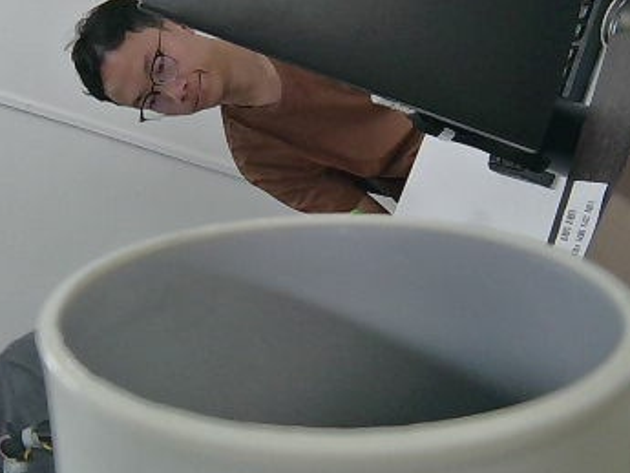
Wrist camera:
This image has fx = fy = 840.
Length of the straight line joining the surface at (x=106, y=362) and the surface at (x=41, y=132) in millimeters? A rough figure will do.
Best guess: 2417 millimetres.
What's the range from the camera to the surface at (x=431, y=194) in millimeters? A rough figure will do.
It's 1201 millimetres away.
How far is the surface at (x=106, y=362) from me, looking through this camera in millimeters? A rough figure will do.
About 134 millimetres.
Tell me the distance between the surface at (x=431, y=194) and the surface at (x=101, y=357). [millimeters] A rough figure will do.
roughly 1090 millimetres
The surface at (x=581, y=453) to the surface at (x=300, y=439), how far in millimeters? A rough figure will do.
Roughly 32 millimetres.
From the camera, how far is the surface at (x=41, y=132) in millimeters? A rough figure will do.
Looks like 2404 millimetres.
